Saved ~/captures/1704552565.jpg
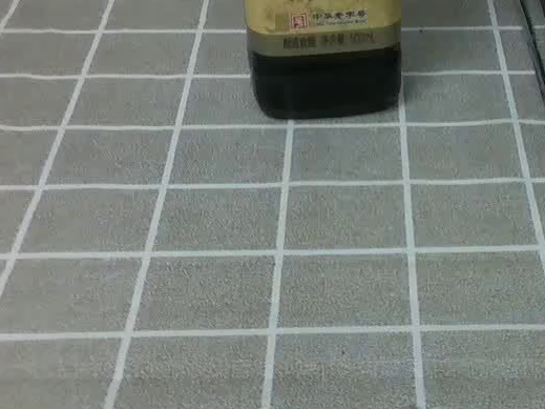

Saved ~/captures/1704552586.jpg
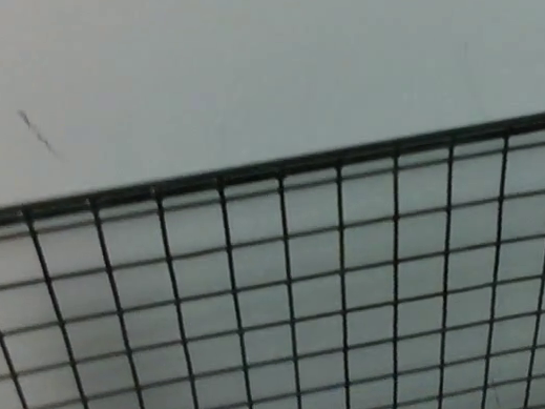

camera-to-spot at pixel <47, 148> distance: 26.4 centimeters.
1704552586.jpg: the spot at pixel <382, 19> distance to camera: 26.2 centimeters.
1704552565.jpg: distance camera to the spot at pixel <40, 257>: 35.5 centimeters.
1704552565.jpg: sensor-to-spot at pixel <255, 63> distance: 39.9 centimeters.
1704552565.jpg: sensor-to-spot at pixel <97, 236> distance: 36.3 centimeters.
